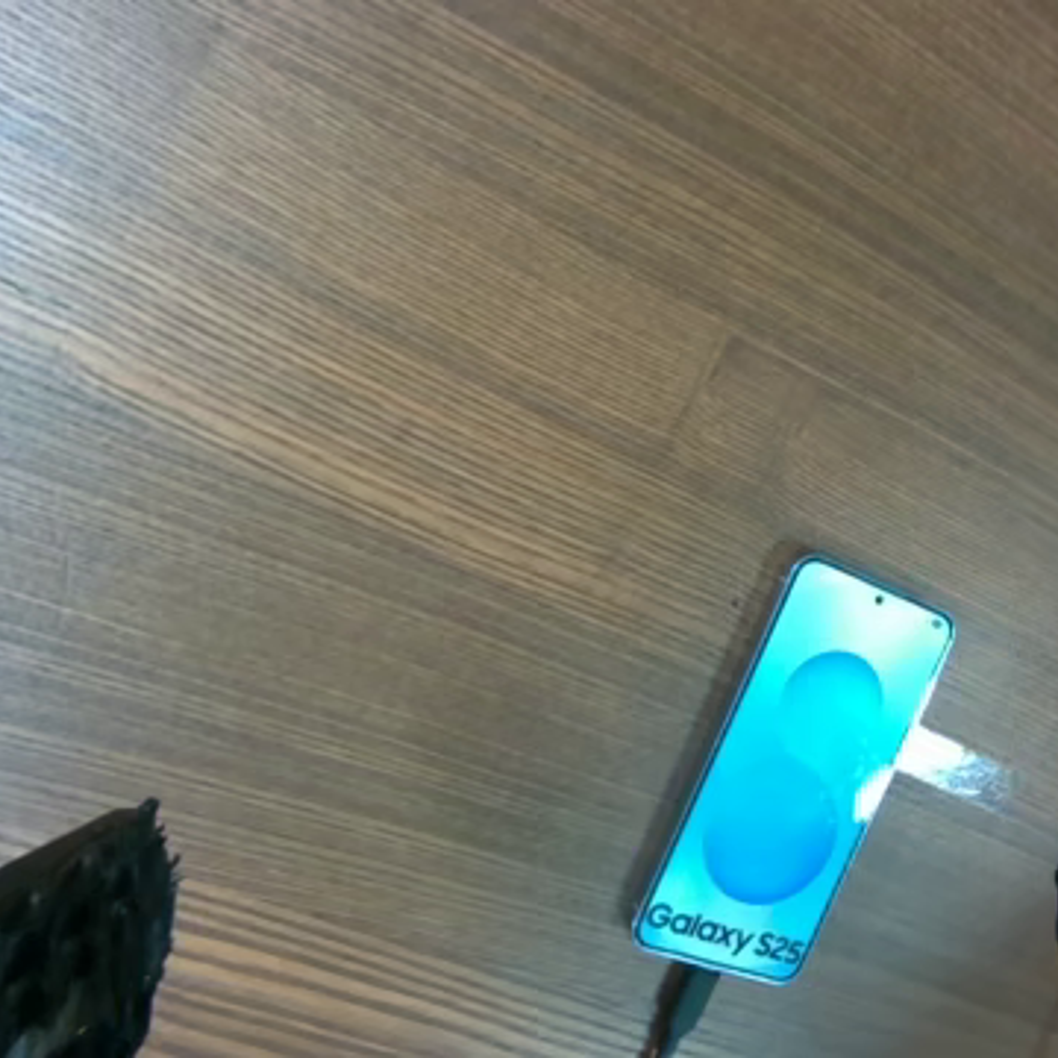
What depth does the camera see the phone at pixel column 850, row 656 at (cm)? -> About 32.9 cm.
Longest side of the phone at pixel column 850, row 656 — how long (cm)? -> It's about 14.4 cm long.
